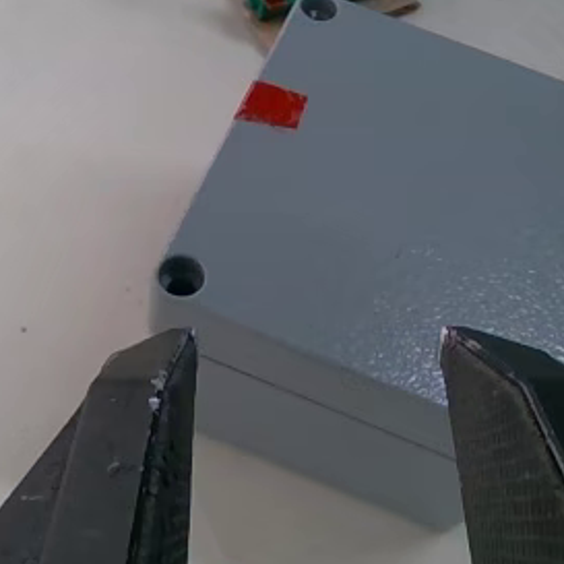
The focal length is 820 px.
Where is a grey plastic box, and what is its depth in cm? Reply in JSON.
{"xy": [445, 186], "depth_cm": 14.1}
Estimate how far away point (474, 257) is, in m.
0.14
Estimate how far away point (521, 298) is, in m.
0.13
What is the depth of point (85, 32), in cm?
21.0
